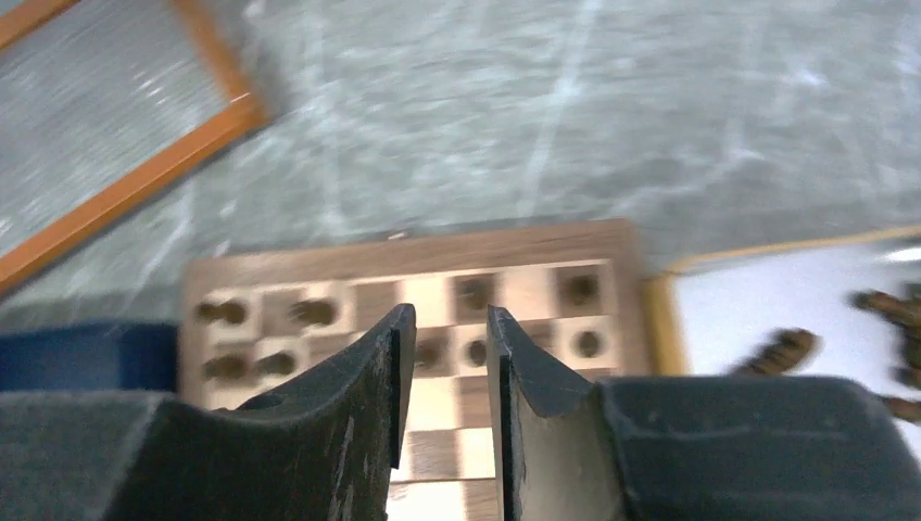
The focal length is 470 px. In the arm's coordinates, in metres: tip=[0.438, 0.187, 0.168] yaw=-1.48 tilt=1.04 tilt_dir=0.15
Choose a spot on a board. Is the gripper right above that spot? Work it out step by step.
Board: pixel (279, 306)
Going straight down, the gripper lands at: (487, 327)
Gap right in the picture ≈ -0.129 m
Gap up in the picture ≈ 0.013 m
Picture right, in the arm's axes = (cos(yaw), sin(yaw)) = (cos(-1.48), sin(-1.48)) = (0.091, -0.996)
Picture up, in the arm's axes = (-sin(yaw), cos(yaw)) = (0.996, 0.091)
Move = gap right × picture right + gap up × picture up = -0.129 × (0.091, -0.996) + 0.013 × (0.996, 0.091) = (0.001, 0.130) m
Goal = tip + move = (0.438, 0.187) + (0.001, 0.130) = (0.439, 0.317) m
Length of the move = √(0.001² + 0.130²) = 0.130 m
Lined up (within 0.02 m)? 0.130 ≥ 0.02, so no
